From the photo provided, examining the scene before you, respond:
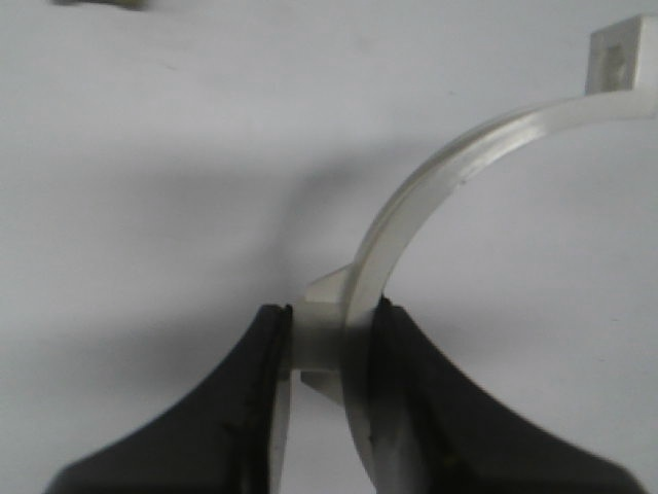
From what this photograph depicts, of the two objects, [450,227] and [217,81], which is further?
[450,227]

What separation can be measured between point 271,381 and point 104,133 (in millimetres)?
145

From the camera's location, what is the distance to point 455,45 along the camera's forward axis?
9.25 inches

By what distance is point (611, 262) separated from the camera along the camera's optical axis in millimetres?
255

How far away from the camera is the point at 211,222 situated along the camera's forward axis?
20.7 centimetres

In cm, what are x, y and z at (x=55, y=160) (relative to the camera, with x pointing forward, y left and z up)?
(19.2, 10.4, 2.4)

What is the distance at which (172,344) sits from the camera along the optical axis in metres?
0.203

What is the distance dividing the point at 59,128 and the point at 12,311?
70mm

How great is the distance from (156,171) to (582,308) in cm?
21.1

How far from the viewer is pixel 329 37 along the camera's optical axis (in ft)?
0.720

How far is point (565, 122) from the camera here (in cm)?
11.8

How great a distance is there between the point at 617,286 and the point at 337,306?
19.4 centimetres

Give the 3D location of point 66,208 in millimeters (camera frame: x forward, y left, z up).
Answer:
(193, 100, 6)

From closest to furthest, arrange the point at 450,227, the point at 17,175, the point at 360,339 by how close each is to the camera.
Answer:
the point at 360,339, the point at 17,175, the point at 450,227

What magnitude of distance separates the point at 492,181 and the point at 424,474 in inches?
7.43

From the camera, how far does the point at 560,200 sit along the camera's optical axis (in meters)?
0.248

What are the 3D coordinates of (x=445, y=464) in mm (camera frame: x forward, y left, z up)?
(65, -15, -31)

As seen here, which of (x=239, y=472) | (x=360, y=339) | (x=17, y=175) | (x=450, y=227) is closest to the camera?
(x=239, y=472)

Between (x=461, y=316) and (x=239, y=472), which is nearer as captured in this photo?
(x=239, y=472)

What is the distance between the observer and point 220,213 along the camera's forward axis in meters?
0.208

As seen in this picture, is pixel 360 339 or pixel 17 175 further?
pixel 17 175

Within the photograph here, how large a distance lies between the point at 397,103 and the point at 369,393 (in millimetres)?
143

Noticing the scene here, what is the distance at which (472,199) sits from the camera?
0.237 m
